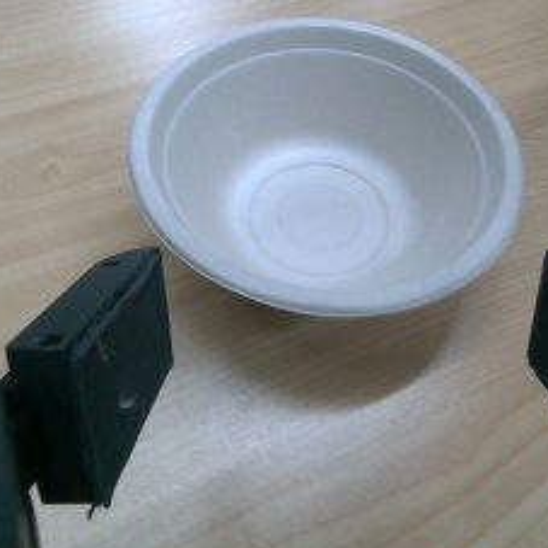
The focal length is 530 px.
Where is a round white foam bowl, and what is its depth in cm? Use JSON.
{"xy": [327, 153], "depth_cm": 22.9}
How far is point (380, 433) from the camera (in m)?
0.174
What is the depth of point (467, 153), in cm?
19.6
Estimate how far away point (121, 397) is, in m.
0.085
